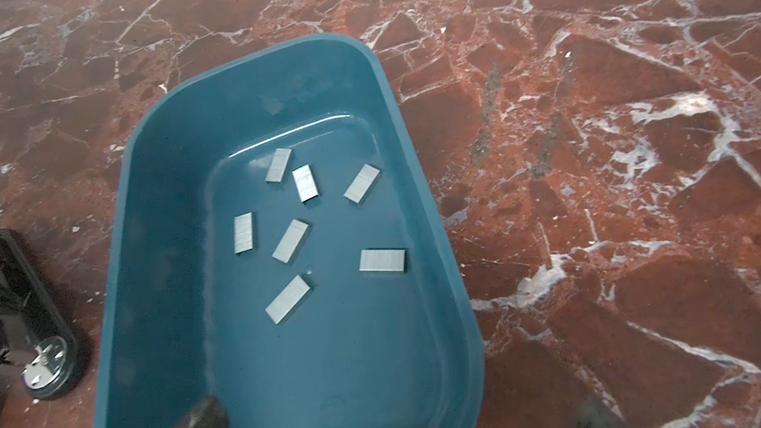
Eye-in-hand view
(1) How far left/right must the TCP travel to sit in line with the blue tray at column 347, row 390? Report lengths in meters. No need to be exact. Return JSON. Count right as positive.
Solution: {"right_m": -0.02}
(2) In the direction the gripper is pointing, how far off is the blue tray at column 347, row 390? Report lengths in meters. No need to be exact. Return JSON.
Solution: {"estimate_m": 0.08}
